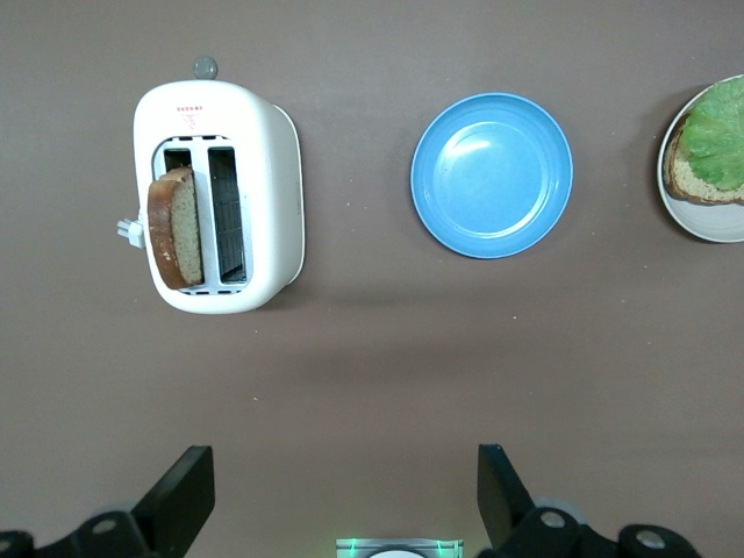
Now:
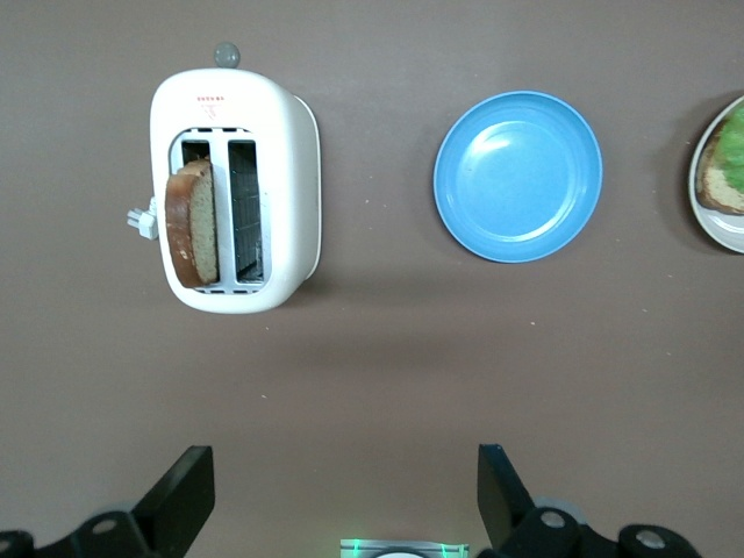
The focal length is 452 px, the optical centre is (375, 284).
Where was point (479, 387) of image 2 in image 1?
[465, 382]
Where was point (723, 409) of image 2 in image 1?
[705, 395]
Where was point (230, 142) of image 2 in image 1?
[210, 149]
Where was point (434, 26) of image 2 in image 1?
[405, 34]
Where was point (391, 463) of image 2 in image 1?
[382, 460]
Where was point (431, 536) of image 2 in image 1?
[427, 534]
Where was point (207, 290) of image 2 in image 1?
[192, 291]
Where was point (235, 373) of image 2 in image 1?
[226, 377]
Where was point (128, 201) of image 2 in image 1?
[117, 212]
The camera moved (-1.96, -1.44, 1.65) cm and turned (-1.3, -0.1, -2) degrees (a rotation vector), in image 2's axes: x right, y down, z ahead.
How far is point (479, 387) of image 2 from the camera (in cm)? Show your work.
Same point in image 1: (465, 382)
Lens distortion: small
With the camera's turn undone = (465, 382) rotated by (1.3, 0.1, 2) degrees = (462, 374)
Parallax in x = 462 - 479 = -17 px
Pixels from centre = 462 - 375 = 87 px
Depth = (focal length × move right - pixels from centre × move ahead) / parallax = (452 × (-1.96) - 87 × 1.65) / (-17) = (-885.92 - 143.55) / (-17) = -1029.47 / (-17) = 60.6 cm
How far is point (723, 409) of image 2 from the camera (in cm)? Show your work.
Same point in image 1: (705, 395)
Lens distortion: small
With the camera's turn undone = (705, 395) rotated by (1.3, 0.1, 2) degrees = (700, 396)
Parallax in x = 700 - 723 = -23 px
Pixels from centre = 700 - 375 = 325 px
Depth = (focal length × move right - pixels from centre × move ahead) / parallax = (452 × (-1.96) - 325 × 1.65) / (-23) = (-885.92 - 536.25) / (-23) = -1422.17 / (-23) = 61.8 cm
